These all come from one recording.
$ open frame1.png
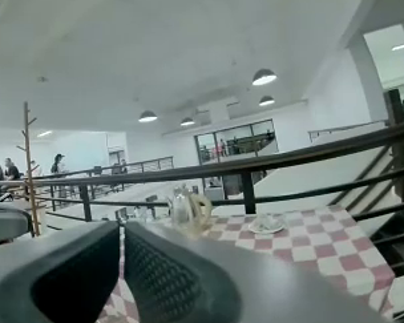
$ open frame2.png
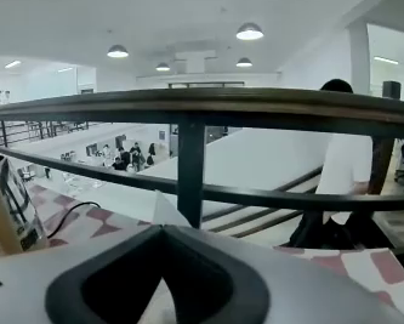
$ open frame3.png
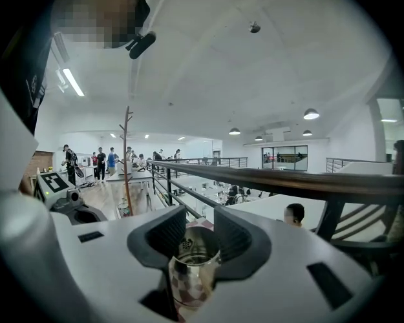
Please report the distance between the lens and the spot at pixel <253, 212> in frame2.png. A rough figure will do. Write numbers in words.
two hundred one centimetres

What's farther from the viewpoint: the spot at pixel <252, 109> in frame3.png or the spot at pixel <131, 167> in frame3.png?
the spot at pixel <252, 109> in frame3.png

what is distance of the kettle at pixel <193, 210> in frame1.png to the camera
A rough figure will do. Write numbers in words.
one hundred centimetres

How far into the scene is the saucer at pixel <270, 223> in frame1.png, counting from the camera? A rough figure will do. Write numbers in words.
ninety-two centimetres

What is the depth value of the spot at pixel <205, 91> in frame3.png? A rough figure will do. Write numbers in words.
three hundred thirteen centimetres

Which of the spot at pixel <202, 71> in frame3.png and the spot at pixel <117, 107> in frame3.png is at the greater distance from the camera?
the spot at pixel <117, 107> in frame3.png

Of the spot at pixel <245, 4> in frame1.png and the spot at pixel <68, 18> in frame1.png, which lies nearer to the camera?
the spot at pixel <68, 18> in frame1.png

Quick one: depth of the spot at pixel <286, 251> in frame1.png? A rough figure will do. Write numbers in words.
seventy-two centimetres

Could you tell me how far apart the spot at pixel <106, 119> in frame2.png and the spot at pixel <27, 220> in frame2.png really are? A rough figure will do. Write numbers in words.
thirty-two centimetres

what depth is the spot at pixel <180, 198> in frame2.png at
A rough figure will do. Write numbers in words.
forty-five centimetres

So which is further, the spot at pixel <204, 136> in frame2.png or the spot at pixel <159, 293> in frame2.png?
the spot at pixel <204, 136> in frame2.png

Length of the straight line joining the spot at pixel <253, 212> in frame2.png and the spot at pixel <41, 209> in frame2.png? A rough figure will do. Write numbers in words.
one hundred ninety-six centimetres

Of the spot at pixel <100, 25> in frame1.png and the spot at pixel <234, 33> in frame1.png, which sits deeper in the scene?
the spot at pixel <234, 33> in frame1.png

